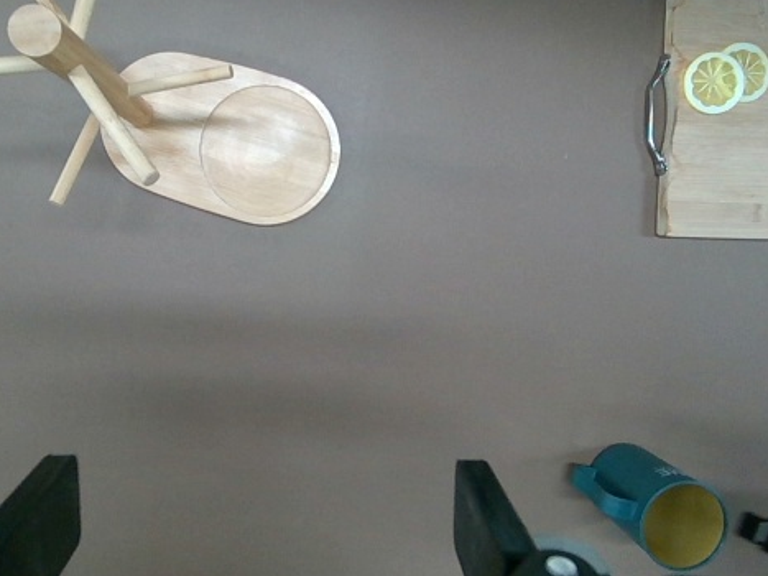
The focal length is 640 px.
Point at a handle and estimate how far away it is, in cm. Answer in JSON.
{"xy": [620, 509], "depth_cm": 55.9}
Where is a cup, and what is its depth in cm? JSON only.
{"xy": [671, 514], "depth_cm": 58.4}
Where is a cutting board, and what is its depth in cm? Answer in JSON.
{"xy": [740, 180], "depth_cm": 62.1}
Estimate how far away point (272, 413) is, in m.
0.605
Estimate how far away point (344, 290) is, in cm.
60.6
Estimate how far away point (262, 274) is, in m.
0.598
